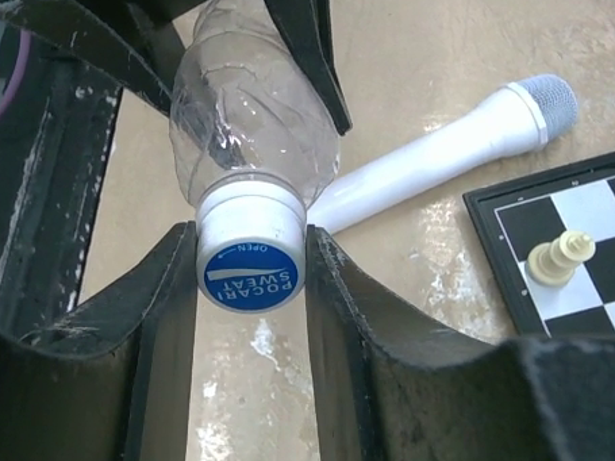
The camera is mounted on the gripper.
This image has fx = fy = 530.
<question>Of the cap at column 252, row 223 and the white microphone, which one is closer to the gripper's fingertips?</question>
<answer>cap</answer>
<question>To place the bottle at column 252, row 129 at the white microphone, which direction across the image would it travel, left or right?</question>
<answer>right</answer>
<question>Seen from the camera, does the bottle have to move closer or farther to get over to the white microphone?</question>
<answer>farther</answer>
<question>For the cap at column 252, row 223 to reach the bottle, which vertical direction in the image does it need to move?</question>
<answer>up</answer>
